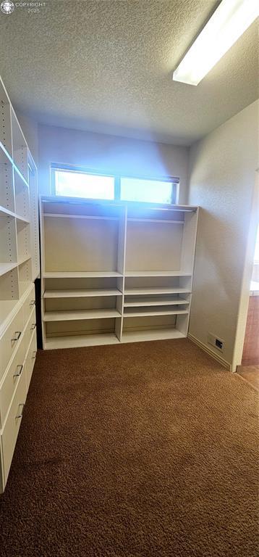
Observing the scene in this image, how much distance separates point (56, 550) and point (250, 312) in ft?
7.58

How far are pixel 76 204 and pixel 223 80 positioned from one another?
179cm

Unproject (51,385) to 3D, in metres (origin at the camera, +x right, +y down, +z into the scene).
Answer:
(-0.71, 0.97, 2.12)

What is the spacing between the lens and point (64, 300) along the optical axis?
301cm

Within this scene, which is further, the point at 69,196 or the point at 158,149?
the point at 158,149

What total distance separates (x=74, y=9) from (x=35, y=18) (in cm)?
26

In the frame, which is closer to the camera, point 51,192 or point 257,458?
point 257,458

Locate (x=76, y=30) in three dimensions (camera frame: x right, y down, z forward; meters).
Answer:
(-0.33, -1.55, 1.45)

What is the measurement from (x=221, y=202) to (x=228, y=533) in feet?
8.38

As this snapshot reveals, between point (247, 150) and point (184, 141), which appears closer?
point (247, 150)

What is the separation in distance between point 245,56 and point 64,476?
115 inches

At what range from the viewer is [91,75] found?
72.0 inches

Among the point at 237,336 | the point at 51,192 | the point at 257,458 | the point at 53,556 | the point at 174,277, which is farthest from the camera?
the point at 174,277

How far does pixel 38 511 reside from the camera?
114cm

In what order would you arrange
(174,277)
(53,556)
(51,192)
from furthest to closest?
1. (174,277)
2. (51,192)
3. (53,556)

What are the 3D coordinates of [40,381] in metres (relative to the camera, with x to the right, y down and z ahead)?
(-0.83, 0.96, 2.17)

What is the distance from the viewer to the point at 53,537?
1044 mm

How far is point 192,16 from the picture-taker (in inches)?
53.3

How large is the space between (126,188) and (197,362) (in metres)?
2.33

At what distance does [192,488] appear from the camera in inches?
50.4

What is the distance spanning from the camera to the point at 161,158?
3090mm

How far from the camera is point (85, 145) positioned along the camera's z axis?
2789 mm

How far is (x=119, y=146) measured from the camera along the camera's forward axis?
2.90 meters
